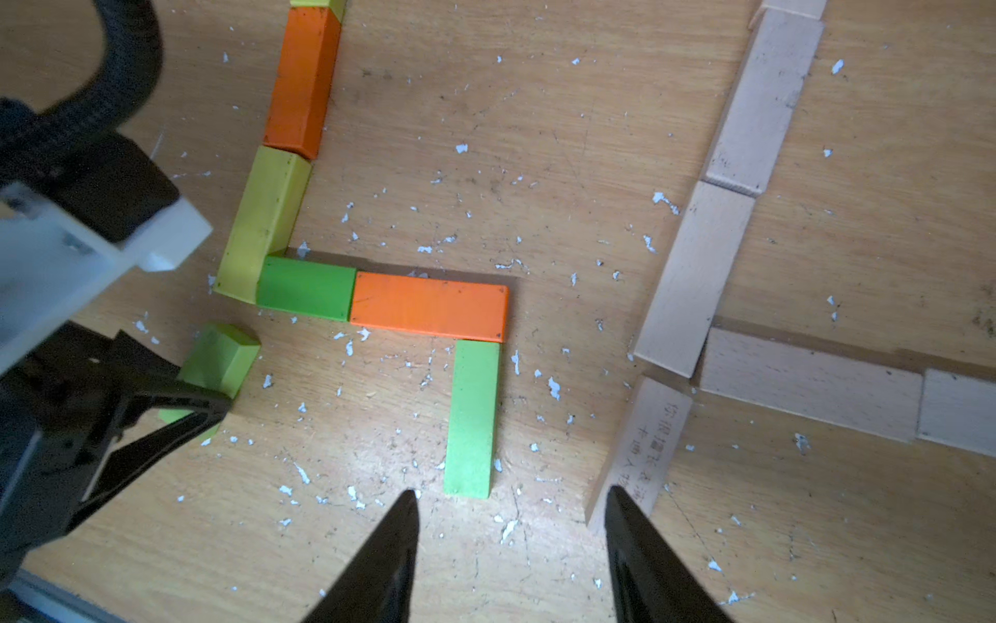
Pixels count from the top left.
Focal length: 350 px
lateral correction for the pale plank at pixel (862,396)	right by 16 centimetres
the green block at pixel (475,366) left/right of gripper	left
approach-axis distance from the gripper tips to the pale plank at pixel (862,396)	6 centimetres
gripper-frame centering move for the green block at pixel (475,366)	left by 2 centimetres, down by 2 centimetres
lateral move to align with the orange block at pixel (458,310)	left by 3 centimetres
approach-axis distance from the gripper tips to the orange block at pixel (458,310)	11 centimetres
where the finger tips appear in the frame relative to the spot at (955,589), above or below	above
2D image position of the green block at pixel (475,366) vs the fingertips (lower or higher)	higher
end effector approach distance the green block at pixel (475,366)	9 centimetres
